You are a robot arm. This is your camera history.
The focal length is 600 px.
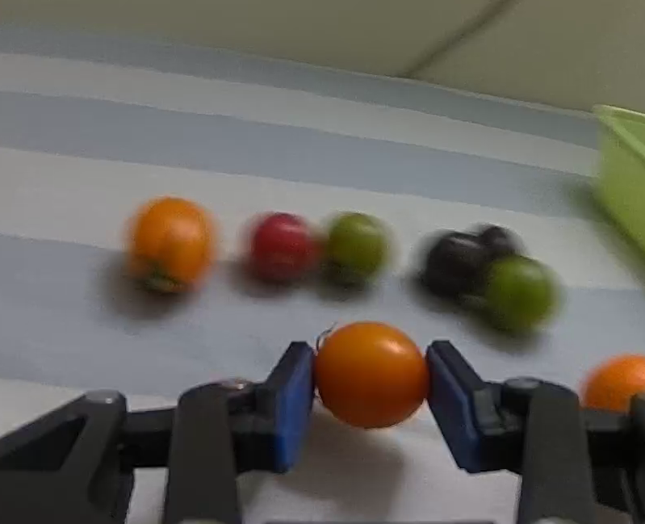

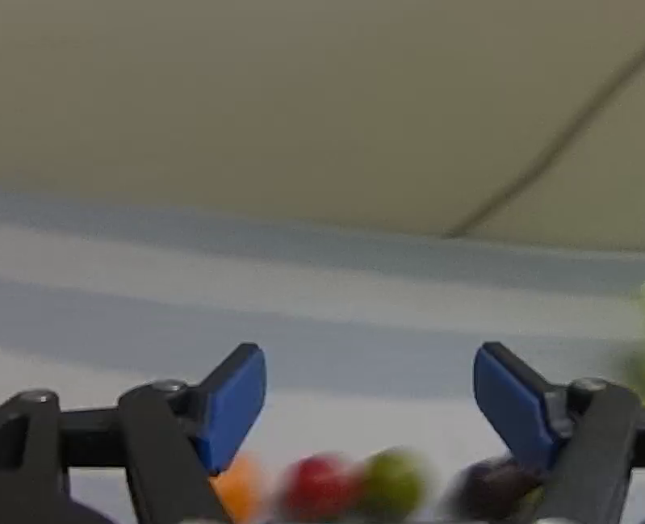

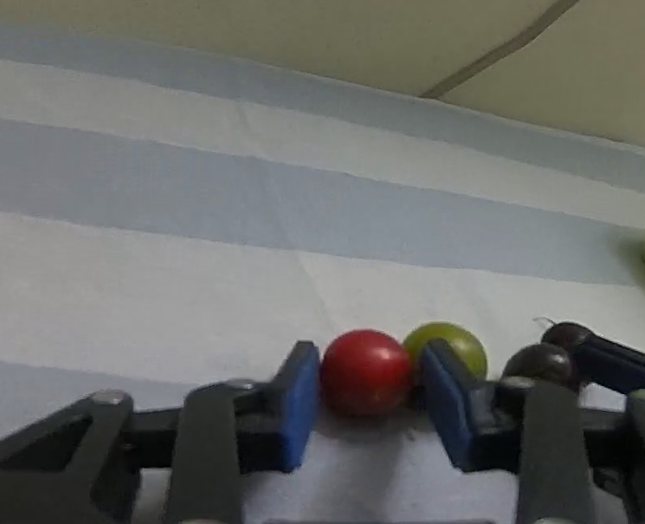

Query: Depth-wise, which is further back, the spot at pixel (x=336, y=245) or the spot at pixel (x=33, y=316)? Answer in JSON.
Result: {"answer": "spot at pixel (x=336, y=245)"}
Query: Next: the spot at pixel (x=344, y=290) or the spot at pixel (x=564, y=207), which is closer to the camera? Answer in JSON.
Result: {"answer": "spot at pixel (x=344, y=290)"}
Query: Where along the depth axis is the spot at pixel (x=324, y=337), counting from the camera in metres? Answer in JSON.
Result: {"answer_m": 0.193}
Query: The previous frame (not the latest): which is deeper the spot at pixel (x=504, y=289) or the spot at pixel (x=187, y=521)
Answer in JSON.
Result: {"answer": "spot at pixel (x=504, y=289)"}
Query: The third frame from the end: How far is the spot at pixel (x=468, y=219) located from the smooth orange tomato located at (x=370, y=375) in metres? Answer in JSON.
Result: {"answer_m": 0.165}
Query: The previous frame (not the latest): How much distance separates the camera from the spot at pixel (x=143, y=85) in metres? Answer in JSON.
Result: {"answer_m": 0.376}
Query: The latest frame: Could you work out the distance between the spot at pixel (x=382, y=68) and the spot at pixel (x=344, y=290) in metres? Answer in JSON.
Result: {"answer_m": 0.233}
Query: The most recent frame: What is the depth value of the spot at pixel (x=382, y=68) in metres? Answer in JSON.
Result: {"answer_m": 0.395}
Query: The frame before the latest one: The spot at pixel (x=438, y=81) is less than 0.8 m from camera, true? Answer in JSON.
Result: {"answer": true}
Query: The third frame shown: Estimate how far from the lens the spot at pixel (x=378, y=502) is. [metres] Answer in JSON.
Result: {"answer_m": 0.152}
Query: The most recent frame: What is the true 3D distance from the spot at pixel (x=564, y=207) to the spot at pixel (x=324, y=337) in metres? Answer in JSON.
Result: {"answer_m": 0.212}
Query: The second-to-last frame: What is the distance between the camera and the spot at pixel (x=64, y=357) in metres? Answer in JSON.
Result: {"answer_m": 0.260}
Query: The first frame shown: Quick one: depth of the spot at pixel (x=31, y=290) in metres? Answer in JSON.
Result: {"answer_m": 0.180}
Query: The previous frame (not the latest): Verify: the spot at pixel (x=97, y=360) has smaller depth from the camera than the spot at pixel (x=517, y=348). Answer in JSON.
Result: {"answer": true}
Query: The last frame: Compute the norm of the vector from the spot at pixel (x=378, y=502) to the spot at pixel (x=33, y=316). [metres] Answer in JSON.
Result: {"answer_m": 0.108}
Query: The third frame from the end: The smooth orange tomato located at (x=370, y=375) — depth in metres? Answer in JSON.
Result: {"answer_m": 0.142}
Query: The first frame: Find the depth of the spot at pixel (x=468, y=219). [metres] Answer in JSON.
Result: {"answer_m": 0.288}
